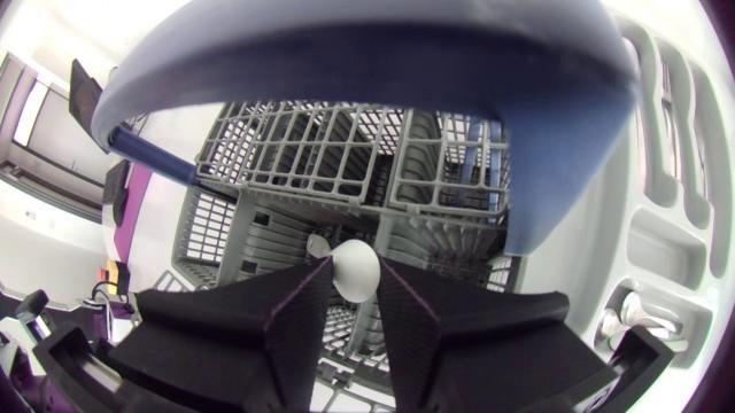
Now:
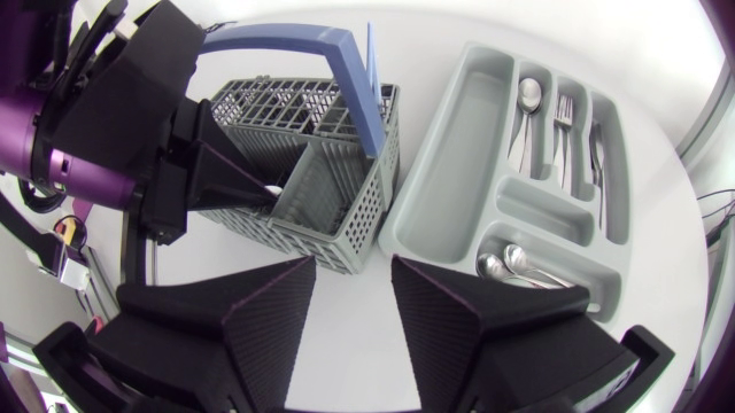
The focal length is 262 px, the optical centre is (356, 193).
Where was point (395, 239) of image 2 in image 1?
hidden
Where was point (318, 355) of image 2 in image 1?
out of view
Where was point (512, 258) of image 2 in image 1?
[628, 312]
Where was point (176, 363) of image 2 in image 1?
on the gripper
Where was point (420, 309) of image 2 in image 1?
on the gripper
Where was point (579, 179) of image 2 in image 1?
[692, 188]
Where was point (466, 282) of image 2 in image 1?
on the gripper
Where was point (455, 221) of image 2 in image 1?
[571, 265]
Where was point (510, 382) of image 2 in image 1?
on the gripper
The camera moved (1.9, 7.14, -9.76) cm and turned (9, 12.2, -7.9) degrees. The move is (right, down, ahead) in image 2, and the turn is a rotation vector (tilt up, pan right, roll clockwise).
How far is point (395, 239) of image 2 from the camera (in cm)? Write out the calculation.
In image 1: hidden, so can't triangulate
Depth ≈ 23.6 cm
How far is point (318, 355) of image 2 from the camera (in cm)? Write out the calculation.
In image 1: out of view, so can't triangulate
Depth ≈ 22.3 cm
